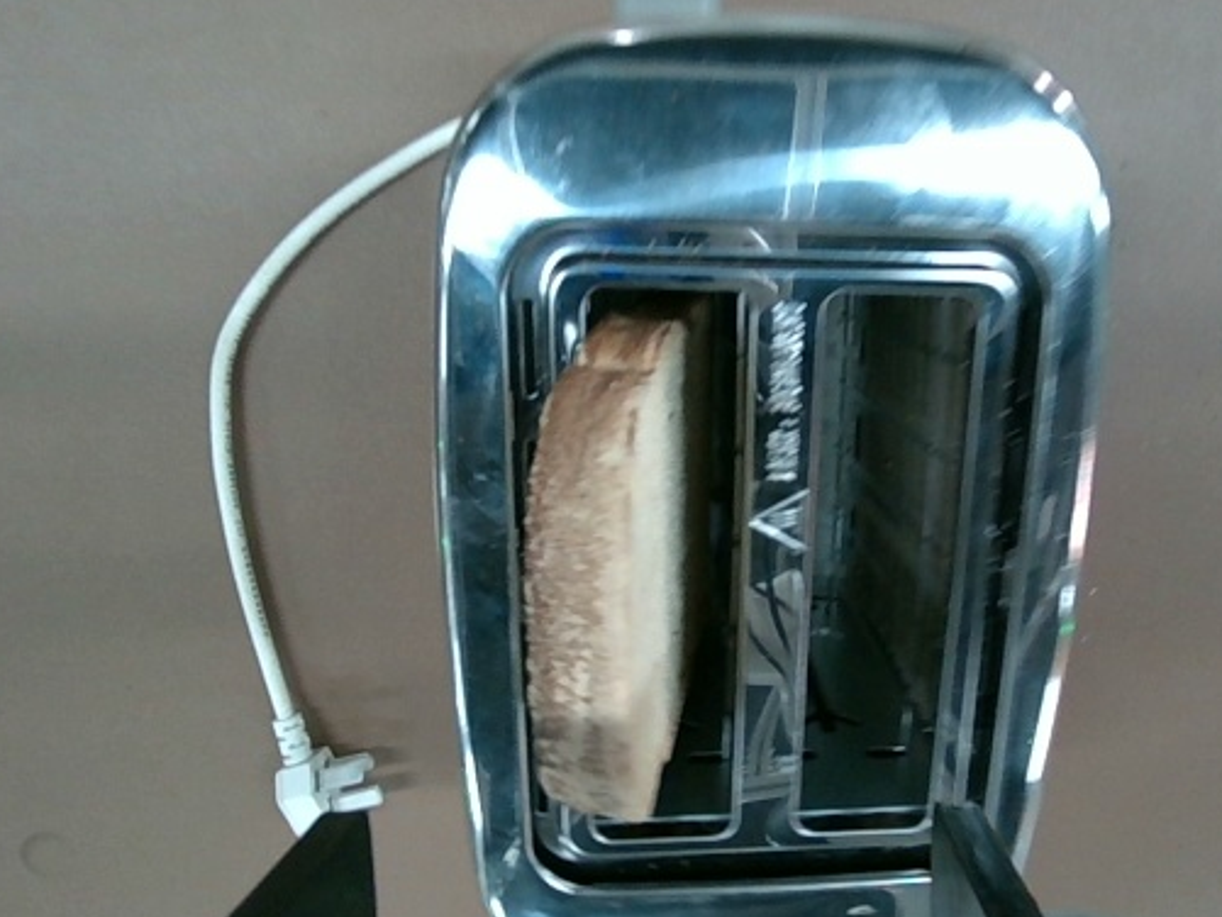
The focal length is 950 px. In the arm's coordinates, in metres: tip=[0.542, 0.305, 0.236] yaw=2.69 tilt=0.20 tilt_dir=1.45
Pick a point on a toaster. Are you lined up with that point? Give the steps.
Toaster: at (874, 198)
Where the gripper would land: (656, 740)
Offset right in the picture ≈ 0.050 m
Offset up in the picture ≈ 0.104 m
Picture right, in the arm's axes = (cos(yaw), sin(yaw)) = (cos(2.69), sin(2.69)) = (-0.900, 0.436)
Picture up, in the arm's axes = (-sin(yaw), cos(yaw)) = (-0.436, -0.900)
Move = offset right × picture right + offset up × picture up = 0.050 × (-0.900, 0.436) + 0.104 × (-0.436, -0.900) = (-0.090, -0.072) m
Target = tip + move = (0.542, 0.305) + (-0.090, -0.072) = (0.452, 0.233) m
Length of the move = √((-0.090)² + (-0.072)²) = 0.115 m
Lined up (within 0.02 m)? 0.115 ≥ 0.02, so no
